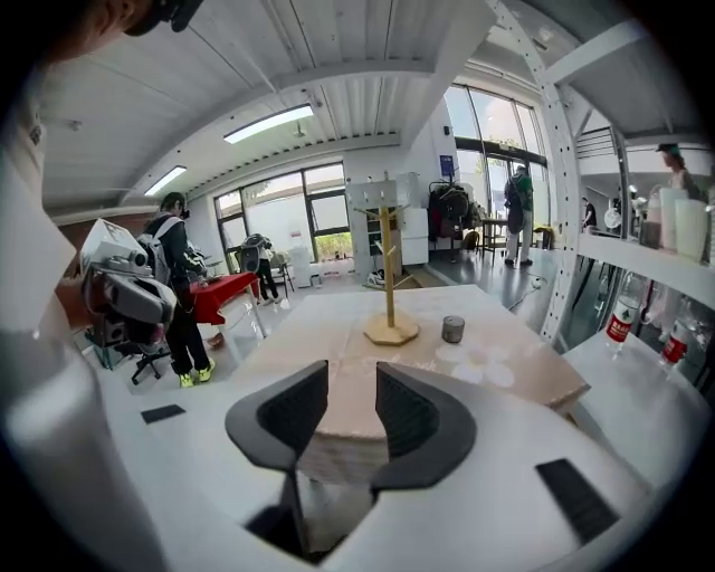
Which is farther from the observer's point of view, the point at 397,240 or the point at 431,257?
the point at 431,257

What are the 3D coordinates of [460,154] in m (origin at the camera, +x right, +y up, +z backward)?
(2.375, 2.910, -2.884)

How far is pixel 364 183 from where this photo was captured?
2708mm

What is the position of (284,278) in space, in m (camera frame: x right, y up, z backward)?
(-1.367, 0.098, -3.109)

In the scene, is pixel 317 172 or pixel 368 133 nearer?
pixel 368 133

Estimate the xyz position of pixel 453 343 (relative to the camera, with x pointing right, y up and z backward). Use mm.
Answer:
(239, -146, -367)

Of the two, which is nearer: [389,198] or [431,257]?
[389,198]

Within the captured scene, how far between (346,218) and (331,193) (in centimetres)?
64.0

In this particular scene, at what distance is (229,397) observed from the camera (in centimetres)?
27.4

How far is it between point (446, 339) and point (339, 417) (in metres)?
0.303

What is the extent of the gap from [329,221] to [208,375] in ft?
11.176

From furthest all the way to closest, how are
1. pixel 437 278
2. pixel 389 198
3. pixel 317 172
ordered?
pixel 317 172 > pixel 389 198 > pixel 437 278

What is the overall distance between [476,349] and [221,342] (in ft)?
8.029

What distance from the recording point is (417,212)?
2.666 m

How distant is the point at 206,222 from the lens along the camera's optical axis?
130.94 inches

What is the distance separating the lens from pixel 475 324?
415 mm

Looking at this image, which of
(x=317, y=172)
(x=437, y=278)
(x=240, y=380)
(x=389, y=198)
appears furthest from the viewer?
(x=317, y=172)

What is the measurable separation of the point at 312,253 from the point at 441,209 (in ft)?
9.363

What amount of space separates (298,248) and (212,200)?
2.929 meters

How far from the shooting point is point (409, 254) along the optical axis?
2.944m

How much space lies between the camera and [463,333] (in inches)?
15.47

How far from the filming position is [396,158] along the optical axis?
111.79 inches

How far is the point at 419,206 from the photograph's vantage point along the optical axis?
2.784 metres
